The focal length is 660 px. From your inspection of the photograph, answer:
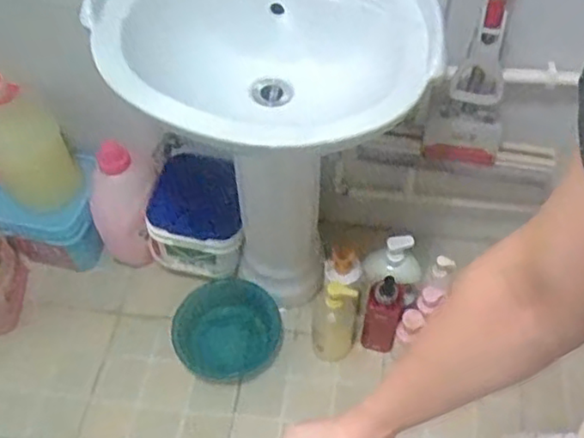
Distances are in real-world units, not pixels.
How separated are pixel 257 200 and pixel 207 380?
42.0 cm

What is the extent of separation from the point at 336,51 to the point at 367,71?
6.2cm

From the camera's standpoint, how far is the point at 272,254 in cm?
134.2

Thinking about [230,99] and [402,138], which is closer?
[230,99]

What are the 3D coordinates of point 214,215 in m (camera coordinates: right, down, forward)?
(-0.153, -0.008, 1.344)

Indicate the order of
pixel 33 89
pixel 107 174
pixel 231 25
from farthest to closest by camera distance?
pixel 107 174 > pixel 33 89 > pixel 231 25

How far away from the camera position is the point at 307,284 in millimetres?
1423

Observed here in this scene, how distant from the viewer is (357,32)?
39.68 inches

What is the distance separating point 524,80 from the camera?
3.733 feet

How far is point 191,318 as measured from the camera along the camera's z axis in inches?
56.16

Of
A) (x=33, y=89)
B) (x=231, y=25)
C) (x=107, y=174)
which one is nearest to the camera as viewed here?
(x=231, y=25)

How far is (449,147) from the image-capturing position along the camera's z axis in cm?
124.3

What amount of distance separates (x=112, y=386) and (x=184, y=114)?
0.790 meters

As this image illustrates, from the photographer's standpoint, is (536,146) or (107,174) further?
(107,174)

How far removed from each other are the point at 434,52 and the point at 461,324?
0.499 meters

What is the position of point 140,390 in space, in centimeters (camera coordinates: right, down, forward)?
(-30.4, 34.7, 137.6)

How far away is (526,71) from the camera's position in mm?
1123

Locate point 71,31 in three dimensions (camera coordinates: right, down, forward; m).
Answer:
(-0.371, -0.319, 1.160)

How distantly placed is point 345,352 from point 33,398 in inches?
25.04

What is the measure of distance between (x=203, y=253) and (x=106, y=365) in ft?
0.993

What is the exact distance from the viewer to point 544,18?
1054mm

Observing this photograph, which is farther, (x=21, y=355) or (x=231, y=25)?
(x=21, y=355)

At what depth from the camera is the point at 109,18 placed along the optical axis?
0.897m
